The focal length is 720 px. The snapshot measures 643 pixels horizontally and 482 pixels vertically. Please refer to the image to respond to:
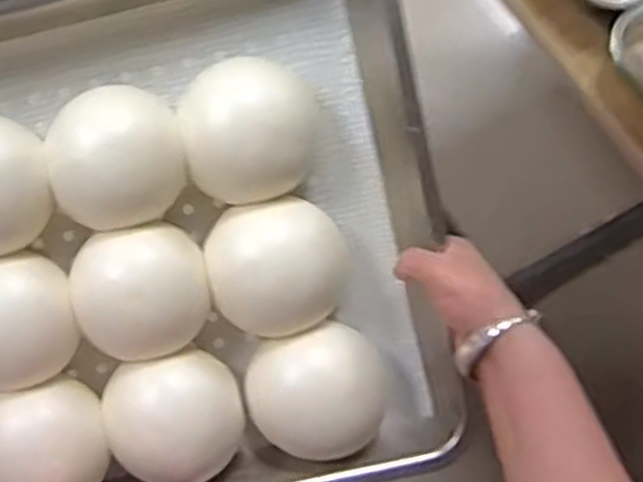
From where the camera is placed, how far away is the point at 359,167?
0.564 m

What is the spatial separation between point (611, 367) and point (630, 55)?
36.79 inches

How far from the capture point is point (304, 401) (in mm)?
534

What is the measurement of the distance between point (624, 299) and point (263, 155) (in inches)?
47.36

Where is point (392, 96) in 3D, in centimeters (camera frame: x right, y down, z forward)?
(4.6, -10.3, 53.4)

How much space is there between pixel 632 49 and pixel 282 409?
504 mm

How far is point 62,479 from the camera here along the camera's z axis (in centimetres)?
49.2

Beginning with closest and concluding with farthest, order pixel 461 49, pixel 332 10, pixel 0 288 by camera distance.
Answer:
pixel 0 288
pixel 332 10
pixel 461 49

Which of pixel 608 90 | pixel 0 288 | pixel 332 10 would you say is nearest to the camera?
pixel 0 288

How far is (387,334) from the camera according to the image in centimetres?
59.0

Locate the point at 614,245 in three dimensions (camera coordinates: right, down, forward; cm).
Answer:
(51.2, 0.4, 151.9)

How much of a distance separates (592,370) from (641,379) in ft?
0.271

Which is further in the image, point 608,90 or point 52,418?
point 608,90

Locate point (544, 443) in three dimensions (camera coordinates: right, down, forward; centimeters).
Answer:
(12.2, 11.8, 47.7)

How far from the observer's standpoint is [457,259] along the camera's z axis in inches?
20.43

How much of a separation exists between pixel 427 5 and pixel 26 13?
1296mm

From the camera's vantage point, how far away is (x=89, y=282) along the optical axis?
48.6cm

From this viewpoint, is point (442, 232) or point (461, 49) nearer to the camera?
point (442, 232)

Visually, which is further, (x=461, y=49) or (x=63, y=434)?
(x=461, y=49)

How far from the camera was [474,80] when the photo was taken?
1628 mm

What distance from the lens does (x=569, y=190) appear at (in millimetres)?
1536

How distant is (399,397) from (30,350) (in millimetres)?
283

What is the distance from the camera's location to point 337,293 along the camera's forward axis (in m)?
0.535
